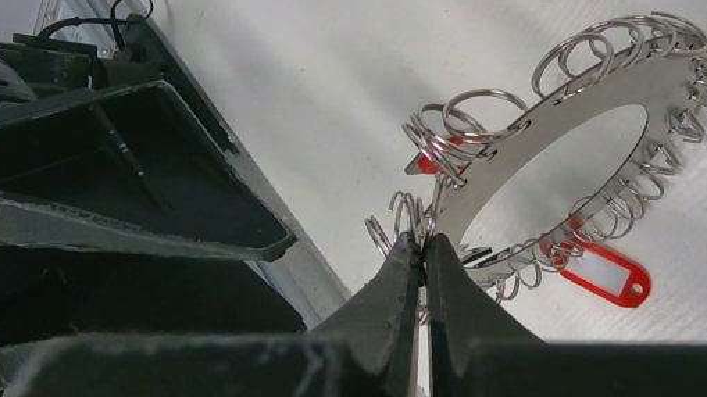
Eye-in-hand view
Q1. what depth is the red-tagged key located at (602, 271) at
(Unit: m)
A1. I'd estimate 0.273 meters.

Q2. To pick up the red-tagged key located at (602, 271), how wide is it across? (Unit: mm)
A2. It's about 24 millimeters across.

